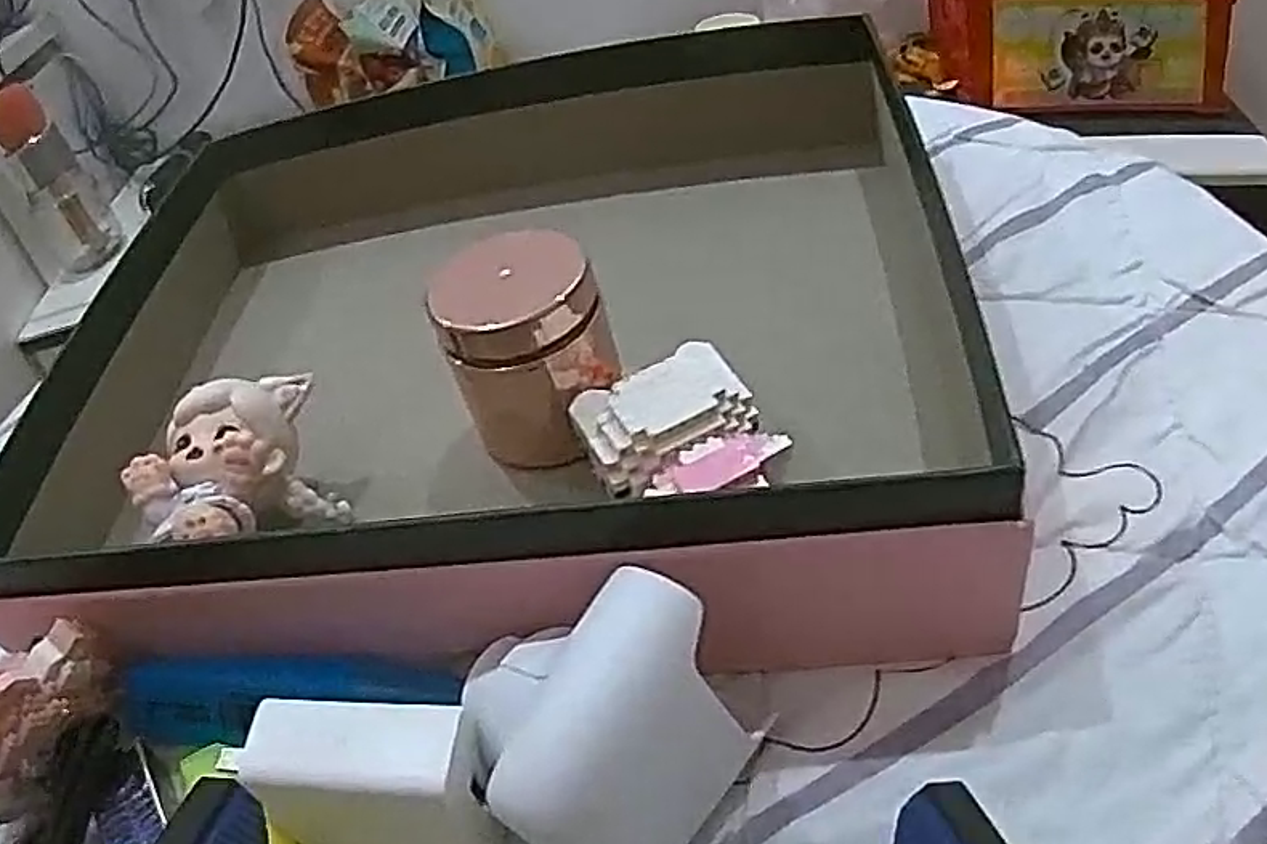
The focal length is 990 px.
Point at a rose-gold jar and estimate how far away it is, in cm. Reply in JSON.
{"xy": [517, 305], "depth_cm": 24.9}
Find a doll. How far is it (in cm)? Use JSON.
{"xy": [233, 435], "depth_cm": 25.6}
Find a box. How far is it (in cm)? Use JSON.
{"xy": [749, 196], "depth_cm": 35.1}
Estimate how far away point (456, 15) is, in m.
1.025
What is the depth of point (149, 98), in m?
1.209
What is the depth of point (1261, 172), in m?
0.792
